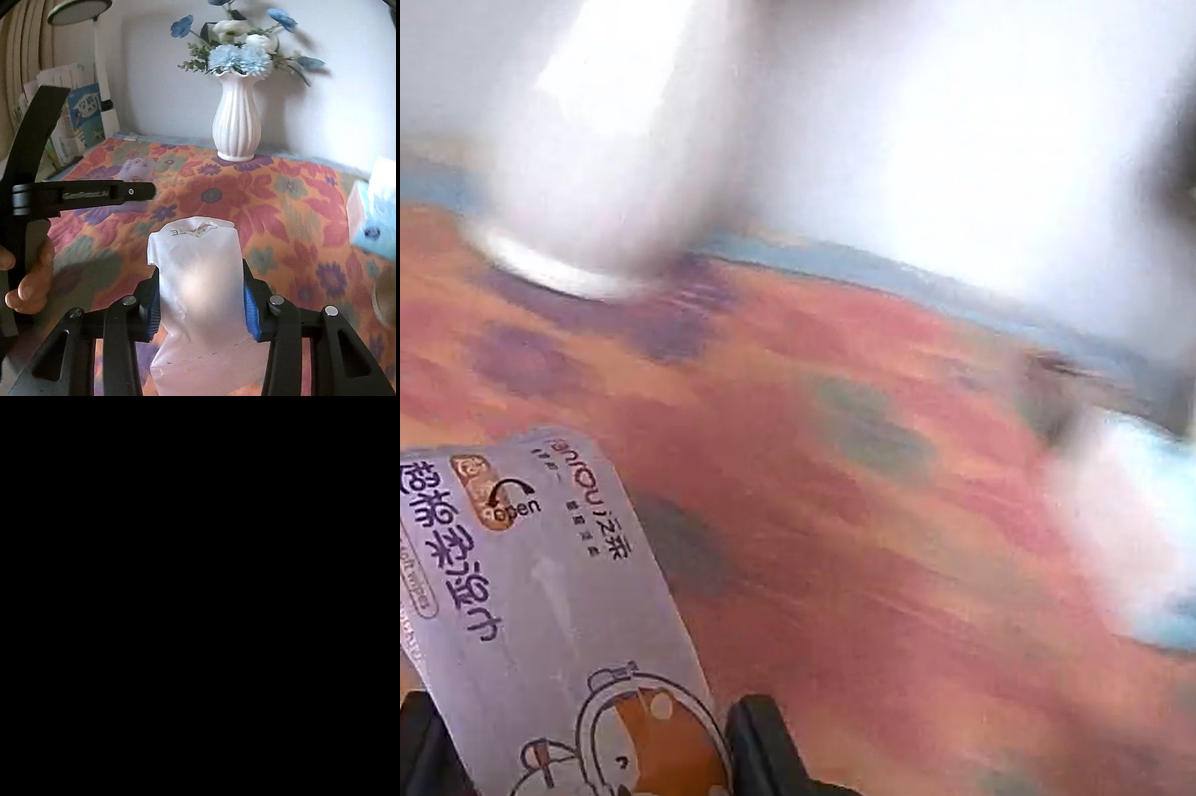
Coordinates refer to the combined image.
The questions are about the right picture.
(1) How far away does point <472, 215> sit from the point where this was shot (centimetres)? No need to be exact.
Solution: 28 cm
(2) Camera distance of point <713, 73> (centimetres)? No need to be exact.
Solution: 25 cm
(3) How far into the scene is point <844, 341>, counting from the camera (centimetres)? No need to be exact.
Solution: 35 cm
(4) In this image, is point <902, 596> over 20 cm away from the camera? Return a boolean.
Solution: true
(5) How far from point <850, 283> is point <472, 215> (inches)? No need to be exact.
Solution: 7 in
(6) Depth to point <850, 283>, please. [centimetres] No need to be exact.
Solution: 40 cm
